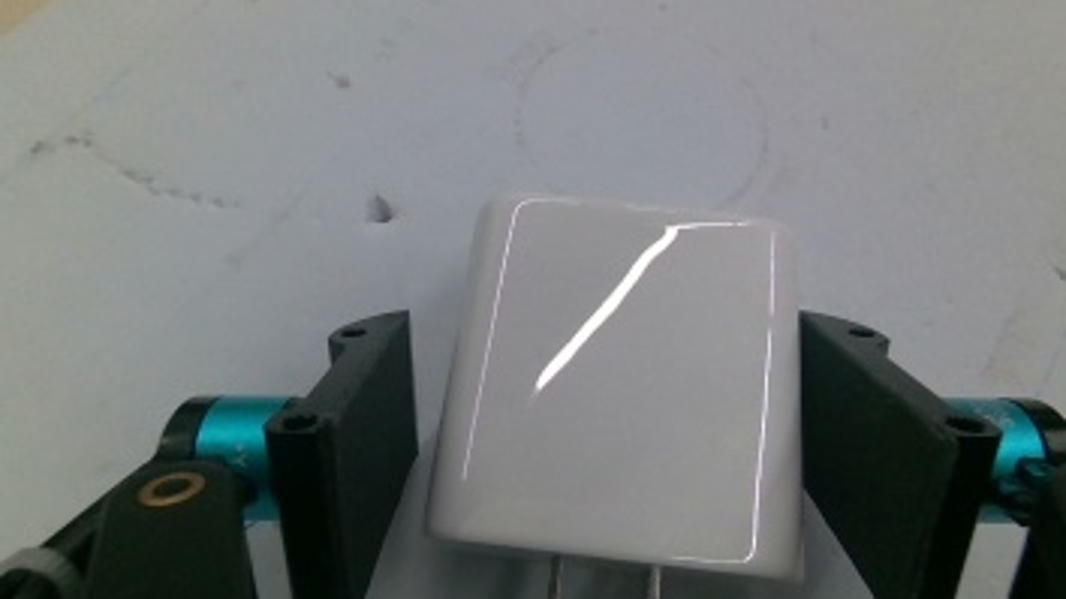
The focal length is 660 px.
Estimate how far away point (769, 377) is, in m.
0.078
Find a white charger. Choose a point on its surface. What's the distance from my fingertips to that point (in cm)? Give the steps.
Where the fingertips would meet: pixel (598, 395), depth ≈ 11.4 cm
White charger: pixel (618, 453), depth ≈ 7.4 cm
Forward = object depth - fingertip depth = 7.4 - 11.4 = -4.0 cm
Right of the fingertips ≈ -0.1 cm
Down from the fingertips ≈ 0.4 cm
Total distance = √(forward² + right² + down²) = √((-4.0)² + (-0.1)² + 0.4²) = 4.0 cm
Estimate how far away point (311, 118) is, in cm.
13.0
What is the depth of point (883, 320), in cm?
11.6
